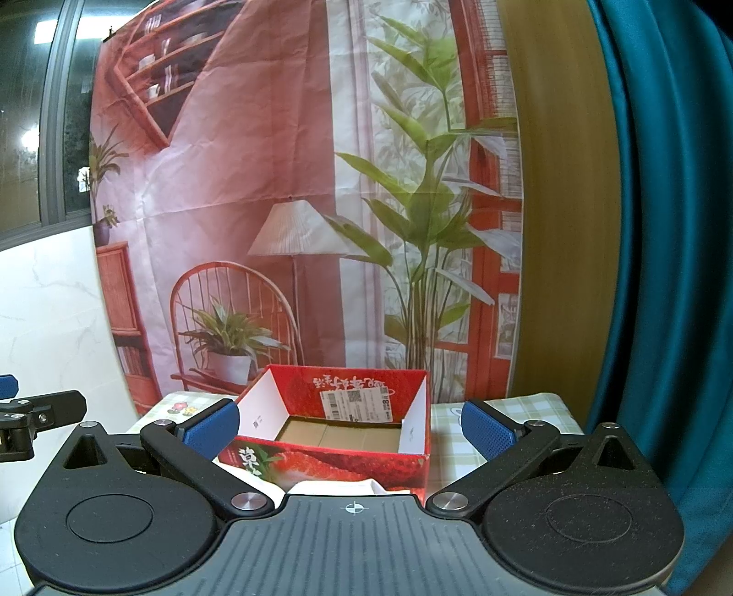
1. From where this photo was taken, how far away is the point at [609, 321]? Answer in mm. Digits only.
639
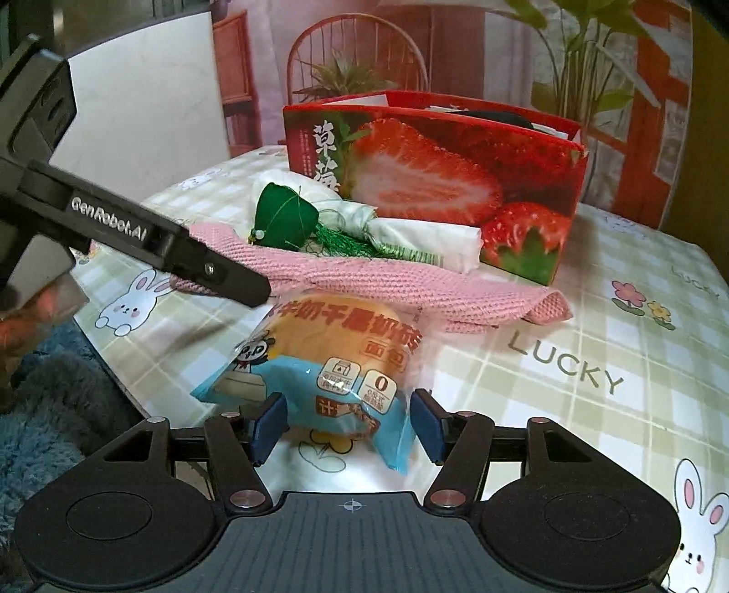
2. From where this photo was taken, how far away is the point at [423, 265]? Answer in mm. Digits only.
241
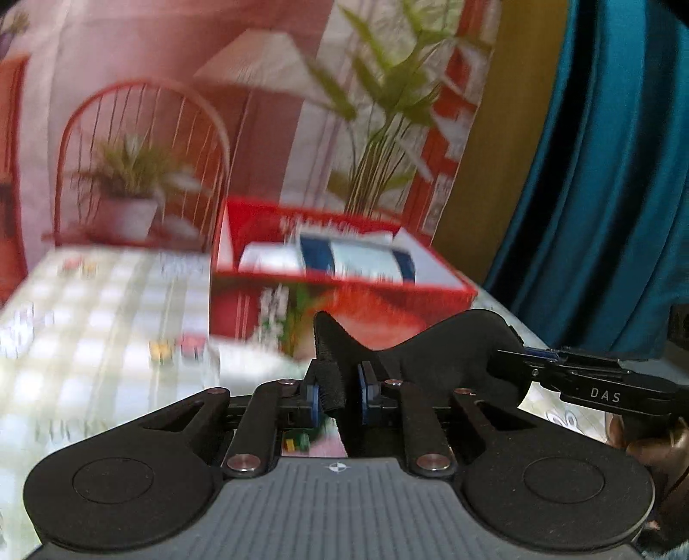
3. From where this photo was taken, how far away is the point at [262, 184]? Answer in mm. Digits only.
617
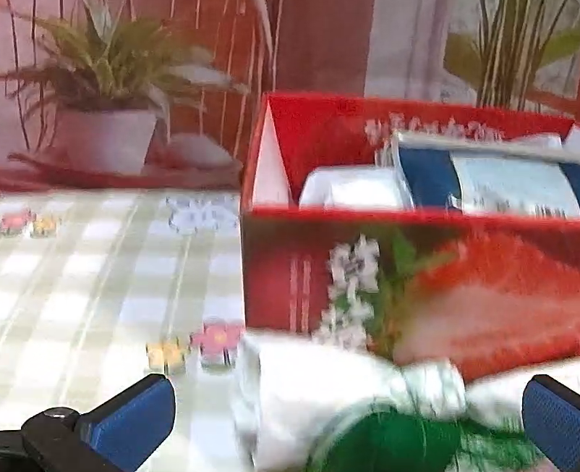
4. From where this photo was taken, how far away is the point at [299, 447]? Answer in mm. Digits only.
261
